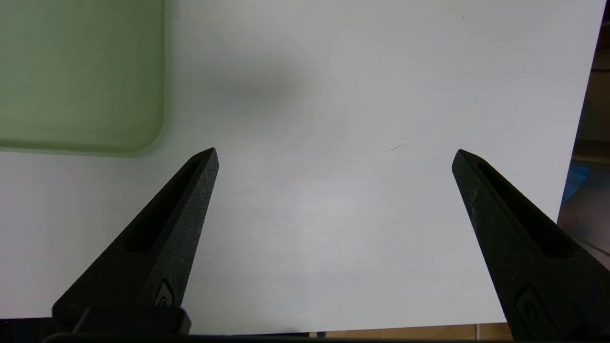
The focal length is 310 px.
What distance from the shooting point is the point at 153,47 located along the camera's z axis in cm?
24.0

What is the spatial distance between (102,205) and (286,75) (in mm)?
186

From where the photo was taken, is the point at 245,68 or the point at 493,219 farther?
the point at 245,68

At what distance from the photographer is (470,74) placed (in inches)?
11.38

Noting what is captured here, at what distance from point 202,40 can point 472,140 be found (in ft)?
0.858

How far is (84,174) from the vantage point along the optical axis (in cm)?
24.6

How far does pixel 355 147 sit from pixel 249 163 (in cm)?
9.6

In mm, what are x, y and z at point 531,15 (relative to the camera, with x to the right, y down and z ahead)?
(212, -150, 291)

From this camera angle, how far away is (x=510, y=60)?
0.294m

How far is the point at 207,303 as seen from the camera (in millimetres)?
282

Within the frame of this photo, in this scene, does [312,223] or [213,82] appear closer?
[213,82]

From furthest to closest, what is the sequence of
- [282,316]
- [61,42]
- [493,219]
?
[282,316] → [61,42] → [493,219]

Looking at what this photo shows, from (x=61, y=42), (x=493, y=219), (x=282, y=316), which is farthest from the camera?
(x=282, y=316)

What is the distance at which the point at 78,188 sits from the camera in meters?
0.247

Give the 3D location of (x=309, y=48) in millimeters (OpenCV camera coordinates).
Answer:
(1, -105, 261)

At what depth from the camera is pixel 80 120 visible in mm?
239

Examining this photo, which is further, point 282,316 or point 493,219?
point 282,316

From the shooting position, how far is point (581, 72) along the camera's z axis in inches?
12.16

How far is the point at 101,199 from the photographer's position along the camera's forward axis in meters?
0.251

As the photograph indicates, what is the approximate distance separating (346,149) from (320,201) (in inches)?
2.09

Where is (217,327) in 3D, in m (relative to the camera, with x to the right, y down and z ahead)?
(-0.084, 0.145, 0.288)

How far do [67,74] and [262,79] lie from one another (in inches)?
5.78

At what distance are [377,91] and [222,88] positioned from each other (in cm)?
13.4
